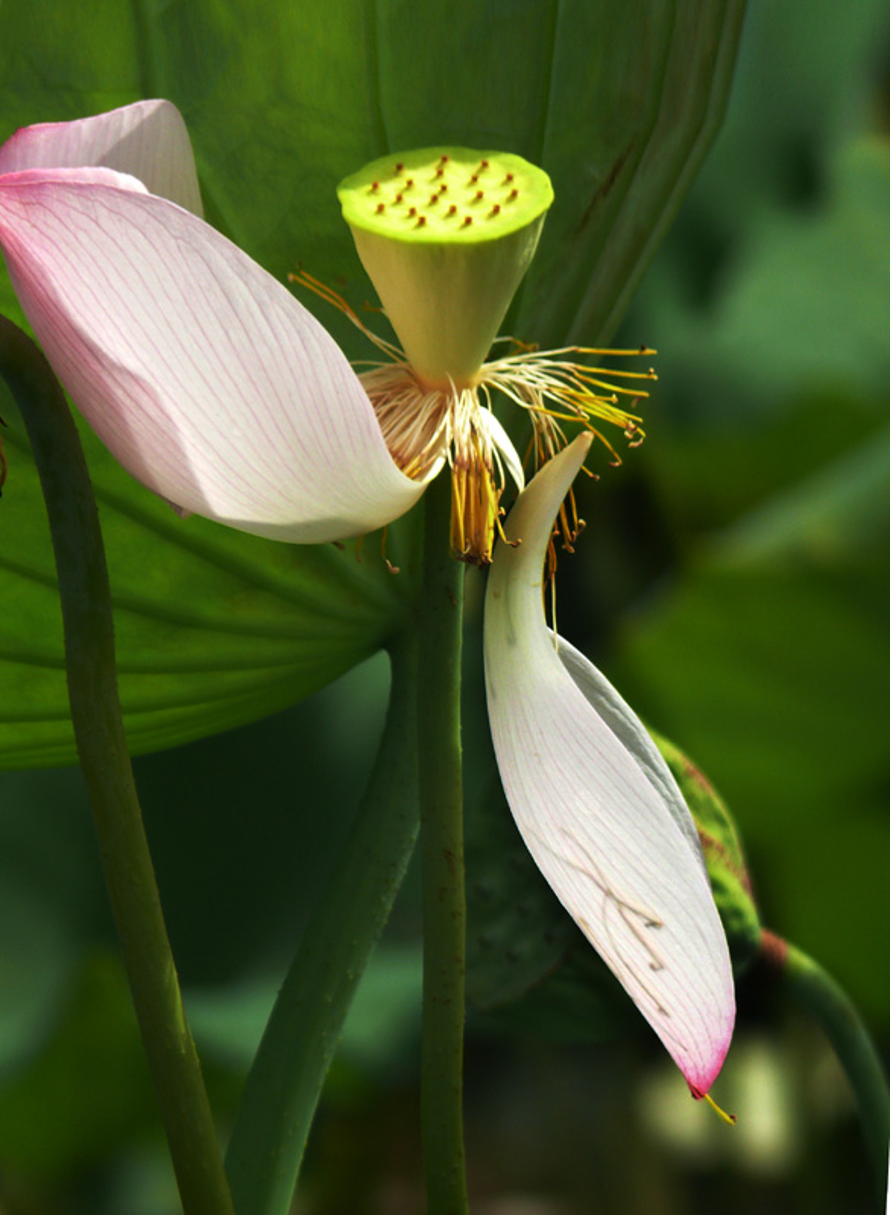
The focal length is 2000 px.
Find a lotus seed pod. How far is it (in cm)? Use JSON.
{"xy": [447, 248], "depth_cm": 32.1}
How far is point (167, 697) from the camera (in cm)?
40.8
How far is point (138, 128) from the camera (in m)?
0.337
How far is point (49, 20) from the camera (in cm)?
33.7
